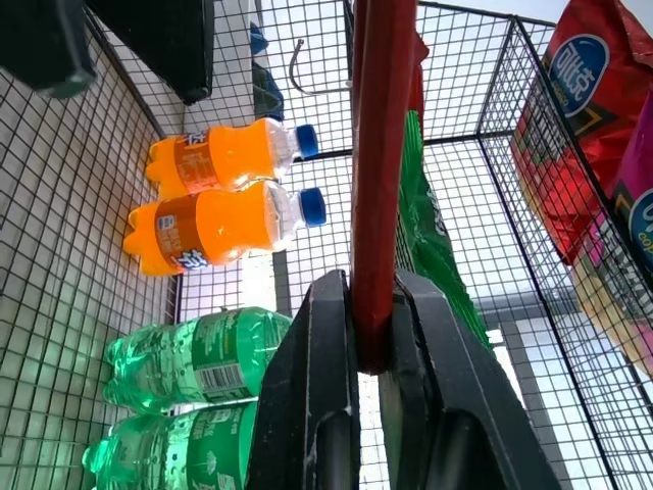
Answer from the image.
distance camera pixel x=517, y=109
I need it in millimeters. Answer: 370
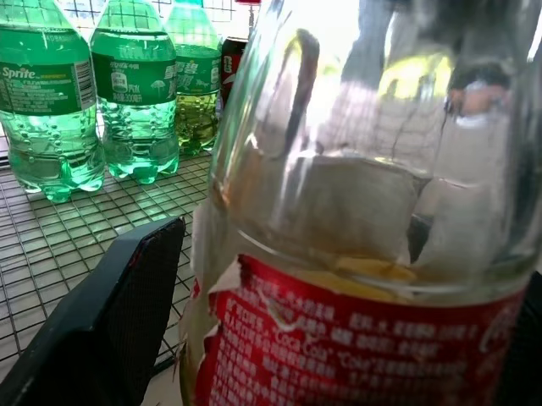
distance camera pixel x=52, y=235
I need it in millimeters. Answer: 218
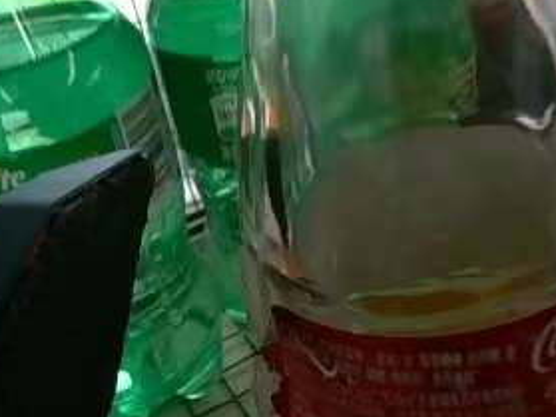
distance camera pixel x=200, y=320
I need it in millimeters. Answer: 231
